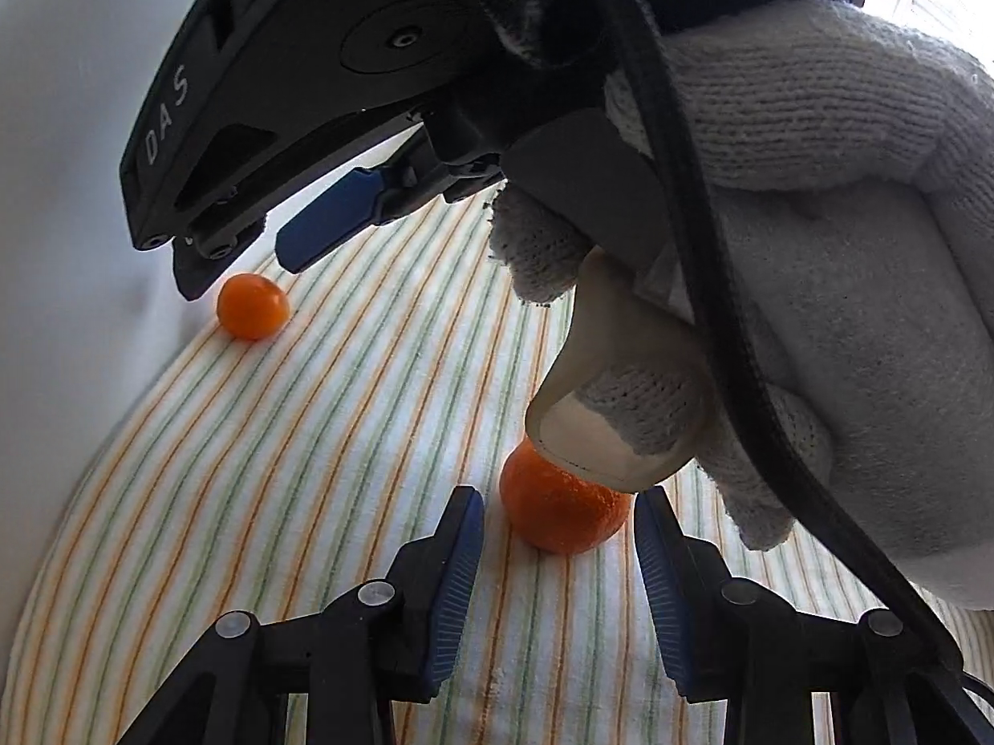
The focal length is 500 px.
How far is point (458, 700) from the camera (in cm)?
9.6
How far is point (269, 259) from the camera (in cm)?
17.9
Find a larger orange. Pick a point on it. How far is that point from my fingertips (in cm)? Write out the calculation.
Where the fingertips would meet: pixel (560, 501), depth ≈ 13.1 cm
Larger orange: pixel (555, 511), depth ≈ 12.0 cm
Forward = object depth − fingertip depth = 12.0 − 13.1 = -1.1 cm
Right of the fingertips ≈ -0.1 cm
Down from the fingertips ≈ 0.0 cm
Distance = √(forward² + right² + down²) = √((-1.1)² + (-0.1)² + 0.0²) = 1.1 cm
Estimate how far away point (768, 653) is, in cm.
6.1
